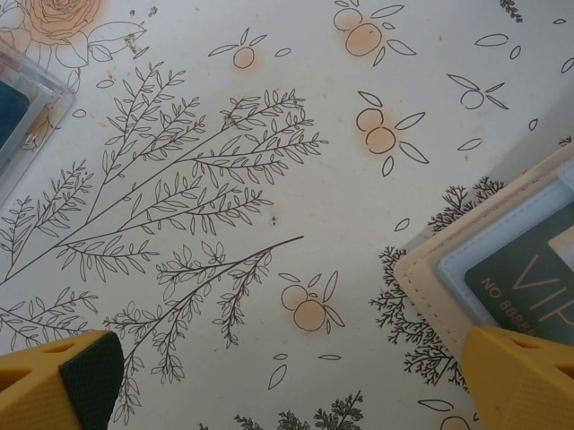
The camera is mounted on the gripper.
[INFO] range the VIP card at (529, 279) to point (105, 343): 111 millimetres
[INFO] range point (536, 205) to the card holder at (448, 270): 29 millimetres
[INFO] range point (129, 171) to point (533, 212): 132 millimetres
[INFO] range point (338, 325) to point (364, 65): 88 millimetres
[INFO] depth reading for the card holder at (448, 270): 99 millimetres
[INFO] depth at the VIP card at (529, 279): 93 millimetres
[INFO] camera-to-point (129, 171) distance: 132 millimetres
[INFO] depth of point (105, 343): 87 millimetres
